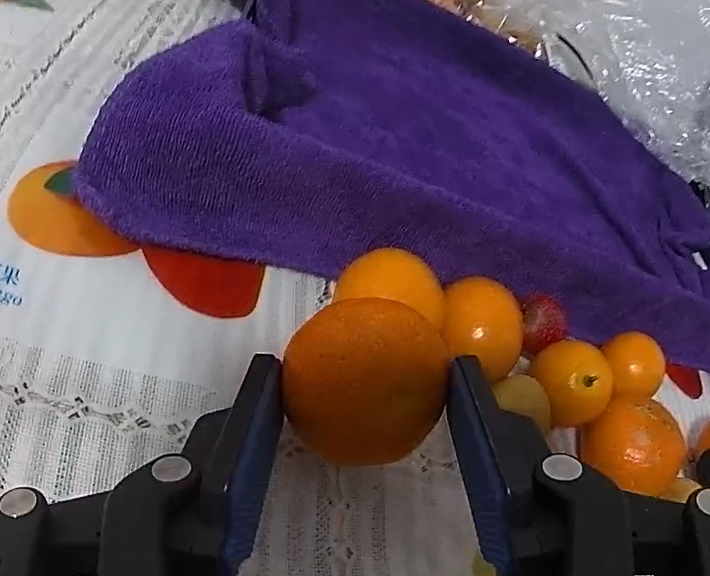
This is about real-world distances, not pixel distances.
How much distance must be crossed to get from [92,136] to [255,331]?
78 mm

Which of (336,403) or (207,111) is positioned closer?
(336,403)

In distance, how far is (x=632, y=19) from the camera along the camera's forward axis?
0.357m

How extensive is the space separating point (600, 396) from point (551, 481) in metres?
0.100

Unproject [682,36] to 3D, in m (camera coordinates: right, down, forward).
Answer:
(0.271, -0.201, 0.333)

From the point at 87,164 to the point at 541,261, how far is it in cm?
15.7

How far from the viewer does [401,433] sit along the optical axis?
0.373 feet

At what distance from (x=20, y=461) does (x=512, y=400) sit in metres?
0.134

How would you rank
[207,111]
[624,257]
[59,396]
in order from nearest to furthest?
[59,396], [207,111], [624,257]

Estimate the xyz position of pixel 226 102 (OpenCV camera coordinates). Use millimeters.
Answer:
(-38, -53, 141)

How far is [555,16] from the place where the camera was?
14.27 inches

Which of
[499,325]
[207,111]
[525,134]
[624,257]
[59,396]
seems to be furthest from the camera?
[525,134]

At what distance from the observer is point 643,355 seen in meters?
0.186

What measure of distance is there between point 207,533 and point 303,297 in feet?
0.332

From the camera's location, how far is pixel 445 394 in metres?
0.118

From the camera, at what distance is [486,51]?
32.2cm

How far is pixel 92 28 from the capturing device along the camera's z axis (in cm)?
19.4

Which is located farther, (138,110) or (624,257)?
(624,257)

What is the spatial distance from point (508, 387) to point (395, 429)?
2.20 inches

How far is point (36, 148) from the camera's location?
0.476ft

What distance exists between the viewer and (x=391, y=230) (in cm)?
16.6

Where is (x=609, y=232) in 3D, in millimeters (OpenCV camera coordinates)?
(152, -30, 285)

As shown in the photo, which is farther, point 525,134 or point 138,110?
point 525,134
